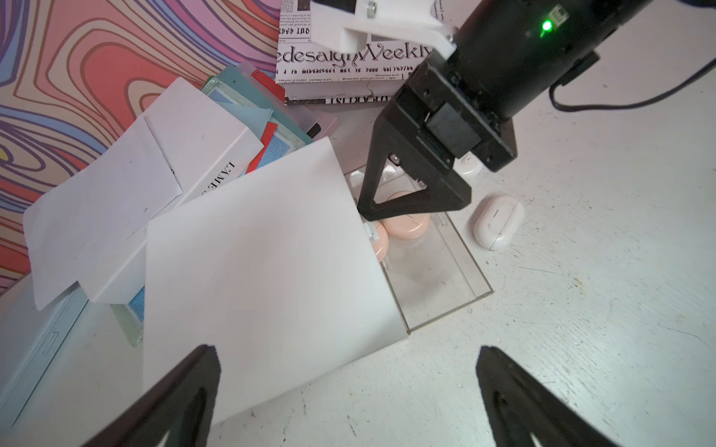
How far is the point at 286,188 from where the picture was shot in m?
0.20

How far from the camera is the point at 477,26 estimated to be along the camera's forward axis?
0.412 feet

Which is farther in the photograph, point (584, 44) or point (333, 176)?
point (333, 176)

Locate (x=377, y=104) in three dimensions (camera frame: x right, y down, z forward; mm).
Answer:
(31, -176, 412)

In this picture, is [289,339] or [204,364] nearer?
[204,364]

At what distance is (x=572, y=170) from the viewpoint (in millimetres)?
309

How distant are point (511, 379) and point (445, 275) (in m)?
0.22

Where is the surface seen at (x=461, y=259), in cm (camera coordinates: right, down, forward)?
(12.1, 4.5, 29.3)

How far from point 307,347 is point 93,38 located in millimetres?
482

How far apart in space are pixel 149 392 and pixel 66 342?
460 mm

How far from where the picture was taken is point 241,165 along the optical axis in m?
0.35

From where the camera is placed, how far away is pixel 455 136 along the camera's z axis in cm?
13.4

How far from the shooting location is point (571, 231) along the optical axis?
0.28 meters

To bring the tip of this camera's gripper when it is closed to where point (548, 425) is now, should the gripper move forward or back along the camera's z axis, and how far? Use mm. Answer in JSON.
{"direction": "back", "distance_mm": 30}

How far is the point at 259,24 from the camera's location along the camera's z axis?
457 millimetres

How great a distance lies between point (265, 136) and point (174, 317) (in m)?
0.27

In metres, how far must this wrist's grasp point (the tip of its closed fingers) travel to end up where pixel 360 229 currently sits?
0.09

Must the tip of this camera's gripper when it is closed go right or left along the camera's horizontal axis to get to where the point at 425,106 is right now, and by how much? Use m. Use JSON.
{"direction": "right", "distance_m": 0.036}

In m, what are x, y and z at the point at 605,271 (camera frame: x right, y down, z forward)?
(0.258, 0.052, 0.262)

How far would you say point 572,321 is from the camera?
0.821 feet

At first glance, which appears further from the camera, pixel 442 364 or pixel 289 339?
pixel 442 364

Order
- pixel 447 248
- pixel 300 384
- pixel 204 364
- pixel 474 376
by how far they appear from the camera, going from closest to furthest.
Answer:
pixel 204 364
pixel 300 384
pixel 474 376
pixel 447 248

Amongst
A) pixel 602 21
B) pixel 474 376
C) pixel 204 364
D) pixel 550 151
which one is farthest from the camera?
pixel 550 151

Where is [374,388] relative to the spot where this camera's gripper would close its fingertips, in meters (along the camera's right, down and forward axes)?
(0.017, 0.113, 0.163)

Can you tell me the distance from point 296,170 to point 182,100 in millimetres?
288

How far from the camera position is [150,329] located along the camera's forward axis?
0.17 meters

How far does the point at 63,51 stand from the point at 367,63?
15.77 inches
